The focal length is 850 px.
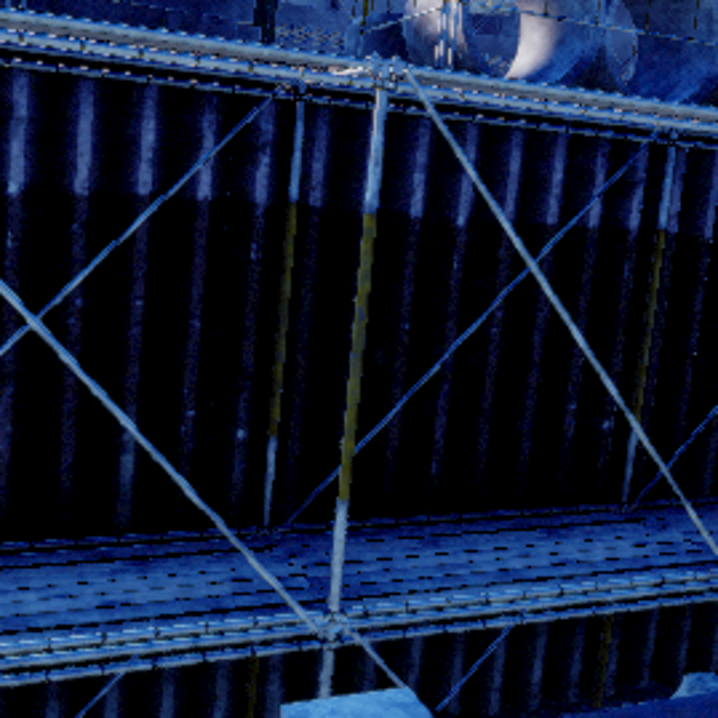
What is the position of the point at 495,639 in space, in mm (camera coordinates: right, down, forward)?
(1338, 2834, 9303)

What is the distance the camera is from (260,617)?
243 inches

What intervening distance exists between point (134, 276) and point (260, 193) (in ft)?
4.17

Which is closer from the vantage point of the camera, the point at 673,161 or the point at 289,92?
the point at 289,92

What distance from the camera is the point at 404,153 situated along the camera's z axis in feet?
25.3

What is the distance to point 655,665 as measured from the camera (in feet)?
34.7

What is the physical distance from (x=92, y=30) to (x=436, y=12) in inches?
185

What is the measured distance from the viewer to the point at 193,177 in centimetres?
687

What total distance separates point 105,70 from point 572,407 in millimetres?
5642

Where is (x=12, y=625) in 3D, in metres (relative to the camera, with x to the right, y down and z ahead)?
(-2.36, 1.78, 5.73)

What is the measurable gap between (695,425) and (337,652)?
4.67 m

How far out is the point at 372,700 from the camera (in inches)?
151

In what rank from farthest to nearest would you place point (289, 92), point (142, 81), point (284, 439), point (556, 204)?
point (556, 204) → point (284, 439) → point (289, 92) → point (142, 81)

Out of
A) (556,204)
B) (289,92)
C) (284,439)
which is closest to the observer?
(289,92)

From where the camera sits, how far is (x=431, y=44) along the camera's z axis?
8743 millimetres

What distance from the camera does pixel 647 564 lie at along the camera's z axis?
8091mm

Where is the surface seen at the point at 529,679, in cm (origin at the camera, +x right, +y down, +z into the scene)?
(174, 333, 963)

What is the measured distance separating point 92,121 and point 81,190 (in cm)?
55

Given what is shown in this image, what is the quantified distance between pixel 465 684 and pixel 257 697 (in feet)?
7.74

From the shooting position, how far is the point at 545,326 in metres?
8.81

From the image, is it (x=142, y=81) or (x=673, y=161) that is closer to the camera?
(x=142, y=81)

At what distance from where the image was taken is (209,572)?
6.83 m
